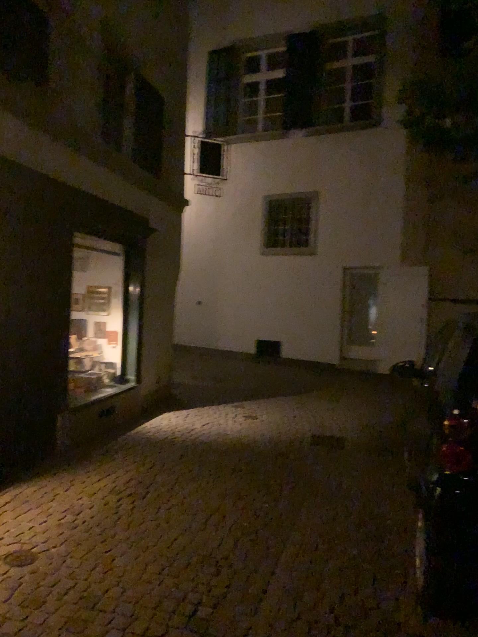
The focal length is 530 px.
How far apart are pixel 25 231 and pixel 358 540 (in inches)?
129

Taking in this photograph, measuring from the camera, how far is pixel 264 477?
450cm

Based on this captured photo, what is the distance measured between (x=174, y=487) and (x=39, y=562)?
4.53 ft

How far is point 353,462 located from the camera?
4.91 metres

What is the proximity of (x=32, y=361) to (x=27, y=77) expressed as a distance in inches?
86.9

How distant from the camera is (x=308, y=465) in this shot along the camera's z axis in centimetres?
485

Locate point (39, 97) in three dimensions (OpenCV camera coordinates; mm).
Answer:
(-1538, -1665, 4121)

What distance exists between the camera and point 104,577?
2826 mm

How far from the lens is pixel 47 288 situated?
179 inches

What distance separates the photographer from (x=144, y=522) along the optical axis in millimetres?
3514

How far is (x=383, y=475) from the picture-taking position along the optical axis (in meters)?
4.62

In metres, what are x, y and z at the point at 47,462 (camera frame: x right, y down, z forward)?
(-1.59, 1.26, 4.42)

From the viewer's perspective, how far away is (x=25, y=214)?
404 cm

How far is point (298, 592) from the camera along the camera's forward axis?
9.27 feet

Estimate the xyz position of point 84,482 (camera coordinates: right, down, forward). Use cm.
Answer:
(-118, 132, 409)

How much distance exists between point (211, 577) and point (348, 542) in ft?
3.27
